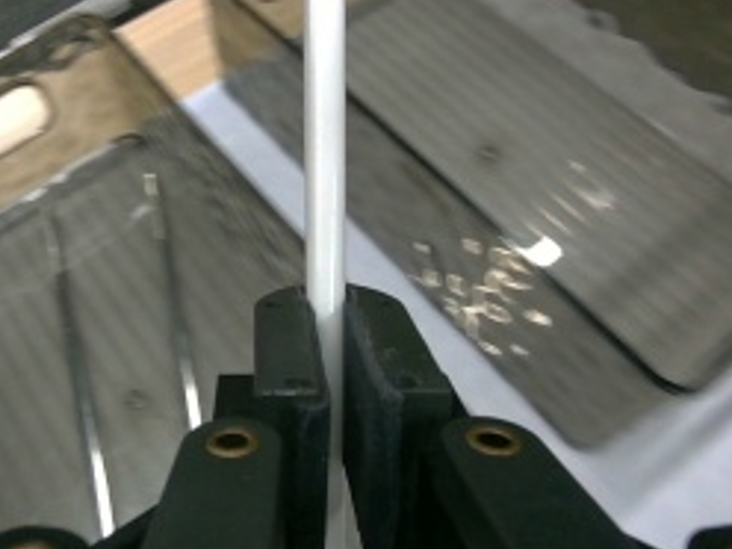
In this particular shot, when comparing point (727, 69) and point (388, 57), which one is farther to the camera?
point (388, 57)

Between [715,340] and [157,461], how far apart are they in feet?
0.76

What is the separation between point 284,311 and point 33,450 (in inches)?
7.85

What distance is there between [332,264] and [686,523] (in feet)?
0.70

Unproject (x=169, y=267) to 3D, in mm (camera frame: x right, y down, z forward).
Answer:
(-90, -3, 284)

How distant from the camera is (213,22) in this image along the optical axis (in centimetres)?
30.1

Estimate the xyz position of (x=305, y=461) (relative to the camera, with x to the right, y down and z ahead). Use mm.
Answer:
(-7, 23, 76)

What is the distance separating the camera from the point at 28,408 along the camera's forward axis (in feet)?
0.81

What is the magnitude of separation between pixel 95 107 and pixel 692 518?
11.94 inches

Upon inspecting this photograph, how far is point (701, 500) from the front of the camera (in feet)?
0.83

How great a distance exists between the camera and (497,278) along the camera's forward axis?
0.23 meters

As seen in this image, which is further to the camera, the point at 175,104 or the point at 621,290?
the point at 621,290

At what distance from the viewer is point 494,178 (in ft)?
1.04

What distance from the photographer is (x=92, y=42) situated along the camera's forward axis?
0.883 feet

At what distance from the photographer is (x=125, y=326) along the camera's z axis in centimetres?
26.9

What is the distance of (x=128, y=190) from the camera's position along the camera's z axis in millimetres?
304

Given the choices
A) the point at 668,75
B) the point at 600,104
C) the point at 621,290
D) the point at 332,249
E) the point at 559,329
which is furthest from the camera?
the point at 600,104

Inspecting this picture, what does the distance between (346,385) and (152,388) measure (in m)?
0.18

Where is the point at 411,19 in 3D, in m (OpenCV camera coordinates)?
(0.024, -0.142, 0.369)

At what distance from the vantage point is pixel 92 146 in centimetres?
31.1

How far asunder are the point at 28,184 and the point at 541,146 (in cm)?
25.4

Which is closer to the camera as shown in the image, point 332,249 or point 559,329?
point 332,249

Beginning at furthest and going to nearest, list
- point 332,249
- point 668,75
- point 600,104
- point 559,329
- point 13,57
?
point 600,104, point 668,75, point 13,57, point 559,329, point 332,249
